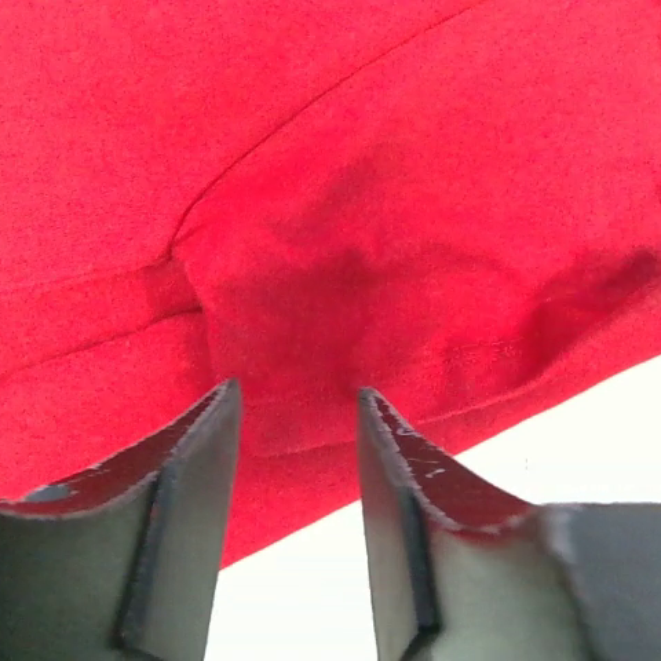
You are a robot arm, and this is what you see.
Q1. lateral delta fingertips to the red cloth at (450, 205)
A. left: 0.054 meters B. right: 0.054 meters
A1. B. right: 0.054 meters

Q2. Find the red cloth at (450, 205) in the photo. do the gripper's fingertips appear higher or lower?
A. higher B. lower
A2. B. lower

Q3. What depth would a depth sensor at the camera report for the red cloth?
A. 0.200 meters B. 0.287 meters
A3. A. 0.200 meters

